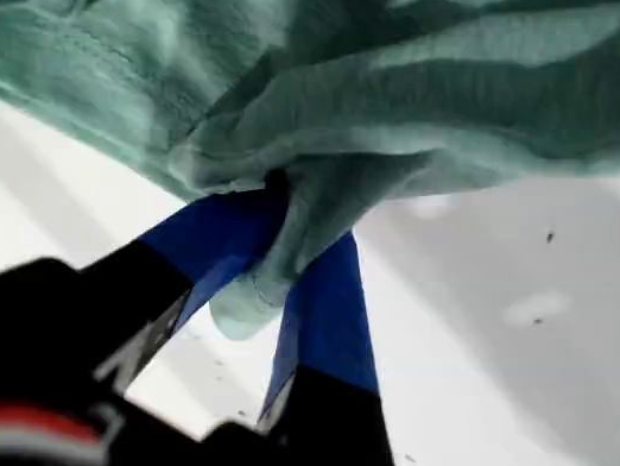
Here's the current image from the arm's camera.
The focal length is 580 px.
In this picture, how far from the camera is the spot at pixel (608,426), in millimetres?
178 mm
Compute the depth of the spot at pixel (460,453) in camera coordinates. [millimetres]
211 mm
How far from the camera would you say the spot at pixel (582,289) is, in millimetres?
154 mm
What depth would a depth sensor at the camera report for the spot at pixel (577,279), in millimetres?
153 mm
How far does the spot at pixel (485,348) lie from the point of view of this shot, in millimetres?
178 mm
